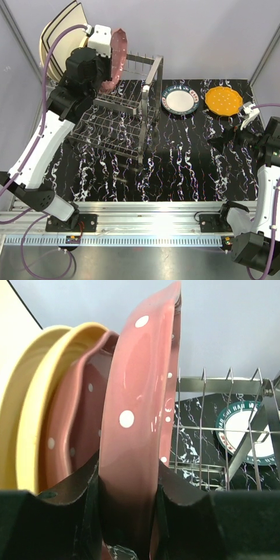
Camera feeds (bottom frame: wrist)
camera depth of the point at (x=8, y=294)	206mm.
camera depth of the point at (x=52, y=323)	451mm.
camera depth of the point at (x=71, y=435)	123mm.
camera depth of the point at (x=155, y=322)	98mm.
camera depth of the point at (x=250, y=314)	525mm.
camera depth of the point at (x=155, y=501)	85mm.
